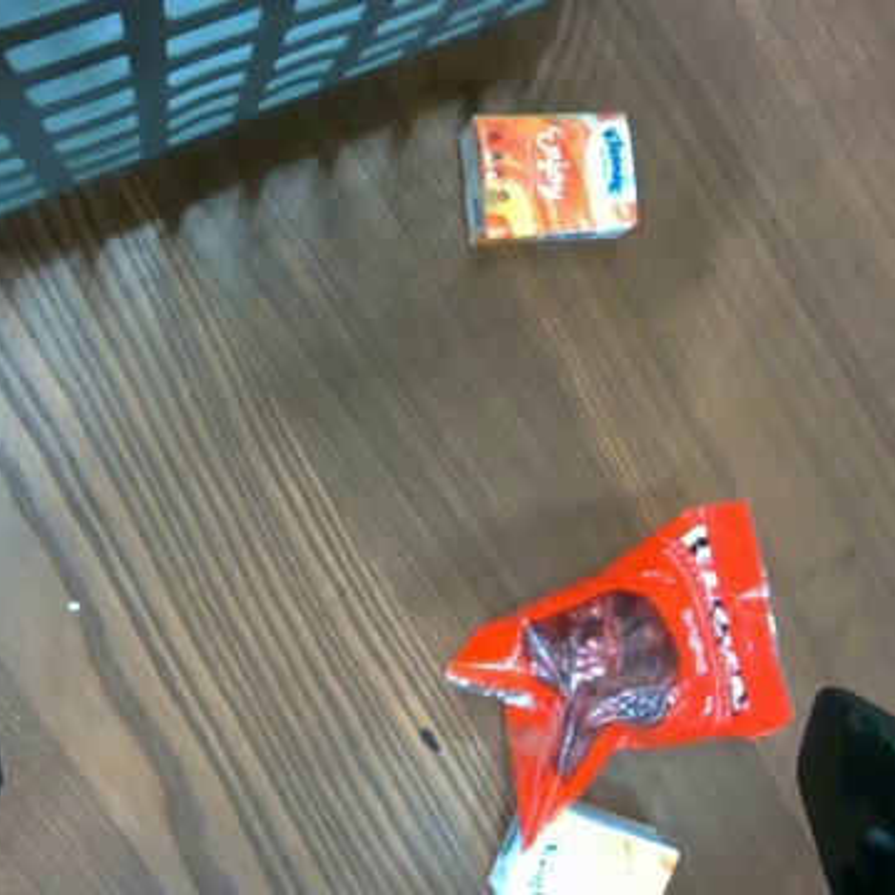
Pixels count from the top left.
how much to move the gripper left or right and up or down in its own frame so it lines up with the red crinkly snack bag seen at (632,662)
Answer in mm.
101 right, then 161 down

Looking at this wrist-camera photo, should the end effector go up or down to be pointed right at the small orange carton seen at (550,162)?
up

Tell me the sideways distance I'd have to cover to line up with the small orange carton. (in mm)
67 right

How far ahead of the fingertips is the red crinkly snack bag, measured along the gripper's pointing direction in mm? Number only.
199

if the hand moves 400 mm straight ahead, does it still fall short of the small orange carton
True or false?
false

